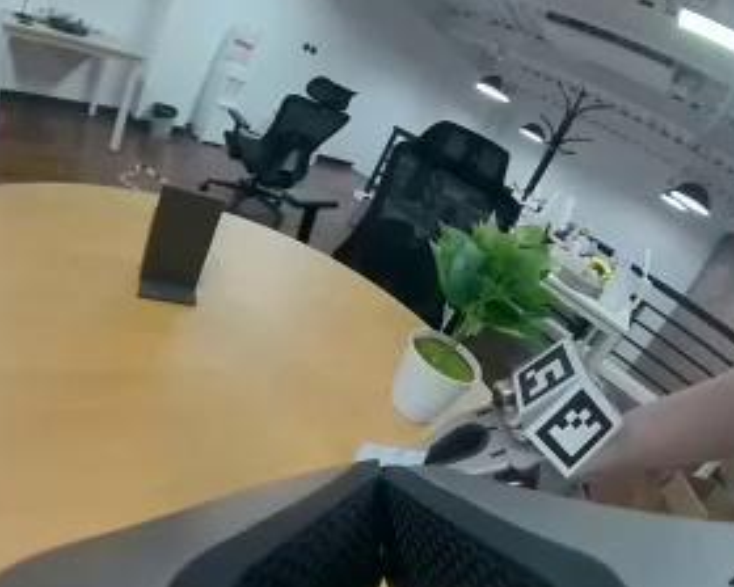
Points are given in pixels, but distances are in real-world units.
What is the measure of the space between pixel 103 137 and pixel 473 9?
190.31 inches

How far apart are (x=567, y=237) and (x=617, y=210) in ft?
9.335

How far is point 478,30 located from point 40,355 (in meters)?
5.940

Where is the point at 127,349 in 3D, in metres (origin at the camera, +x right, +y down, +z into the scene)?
(-0.276, 0.068, 0.421)

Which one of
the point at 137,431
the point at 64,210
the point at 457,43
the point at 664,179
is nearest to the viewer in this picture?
the point at 137,431

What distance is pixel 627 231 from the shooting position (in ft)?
16.085

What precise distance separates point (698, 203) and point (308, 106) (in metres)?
4.453

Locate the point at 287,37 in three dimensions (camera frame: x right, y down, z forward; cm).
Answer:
(-95.1, -294.4, 401.2)

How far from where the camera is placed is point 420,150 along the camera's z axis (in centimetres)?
135.9

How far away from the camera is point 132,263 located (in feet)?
1.810

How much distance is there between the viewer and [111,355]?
405 millimetres

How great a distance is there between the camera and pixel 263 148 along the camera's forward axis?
96.11 inches

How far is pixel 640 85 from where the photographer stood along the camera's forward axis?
12.158 feet

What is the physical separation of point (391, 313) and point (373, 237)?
64.8cm

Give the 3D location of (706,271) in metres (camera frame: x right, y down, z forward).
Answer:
(4.899, -0.234, 4.644)

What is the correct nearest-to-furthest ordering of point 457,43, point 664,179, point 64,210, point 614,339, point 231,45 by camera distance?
point 64,210
point 614,339
point 231,45
point 664,179
point 457,43

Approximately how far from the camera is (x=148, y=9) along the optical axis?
2.781 meters

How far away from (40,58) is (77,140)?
96.0 cm

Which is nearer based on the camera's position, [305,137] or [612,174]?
[305,137]

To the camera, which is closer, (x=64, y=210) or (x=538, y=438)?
(x=538, y=438)

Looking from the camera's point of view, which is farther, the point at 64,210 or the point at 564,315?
the point at 564,315

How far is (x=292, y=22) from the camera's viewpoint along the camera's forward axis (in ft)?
12.846

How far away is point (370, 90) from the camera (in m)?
5.369
